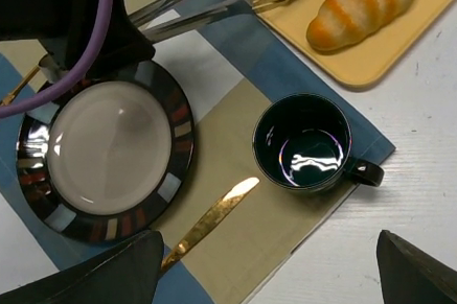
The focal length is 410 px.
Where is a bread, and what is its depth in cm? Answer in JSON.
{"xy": [365, 1], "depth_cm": 42.1}
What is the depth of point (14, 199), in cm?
50.2
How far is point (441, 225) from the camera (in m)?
0.416
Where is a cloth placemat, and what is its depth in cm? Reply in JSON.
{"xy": [209, 284], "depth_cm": 44.6}
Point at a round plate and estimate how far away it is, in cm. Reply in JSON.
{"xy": [105, 150], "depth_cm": 48.0}
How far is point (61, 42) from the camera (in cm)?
32.1
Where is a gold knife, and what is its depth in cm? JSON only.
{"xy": [216, 213], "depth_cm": 45.5}
